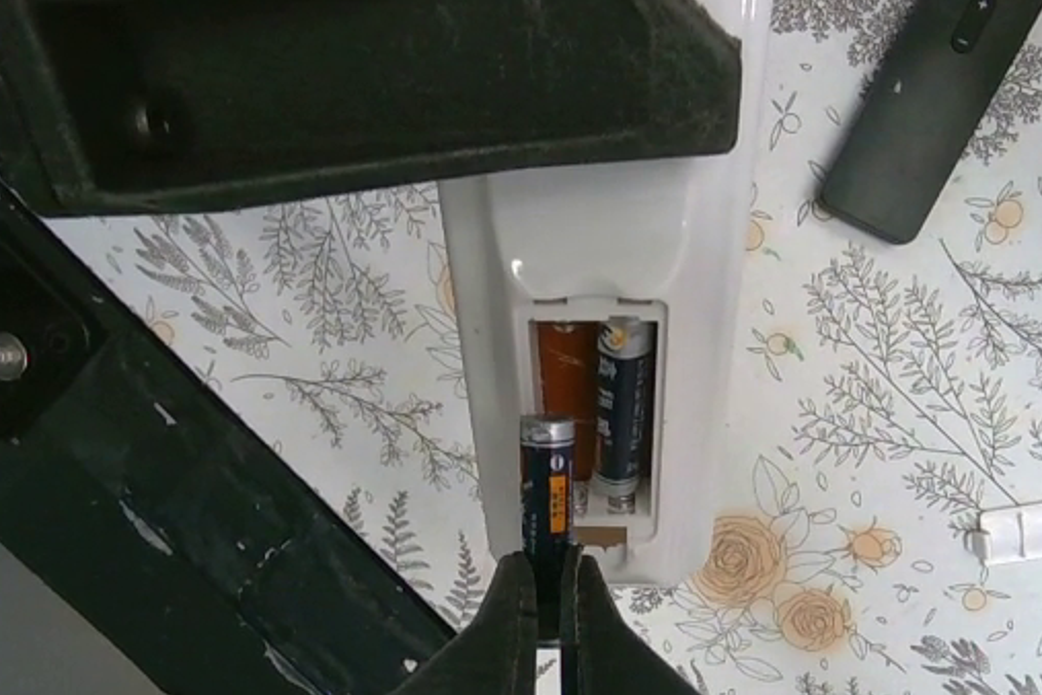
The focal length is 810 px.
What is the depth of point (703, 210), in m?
0.120
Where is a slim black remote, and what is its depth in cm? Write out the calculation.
Location: (969, 23)
Opposite edges: (885, 57), (983, 110)
Apparent span = √((983 - 885)² + (110 - 57)²) = 111 px
Physical span ≈ 3.8 cm
Distance = focal length × physical span / apparent span = 810 × 3.8 / 111 = 27.7 cm
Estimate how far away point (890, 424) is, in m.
0.312
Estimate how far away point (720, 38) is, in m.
0.097
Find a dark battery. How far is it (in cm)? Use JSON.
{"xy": [627, 342], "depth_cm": 13.7}
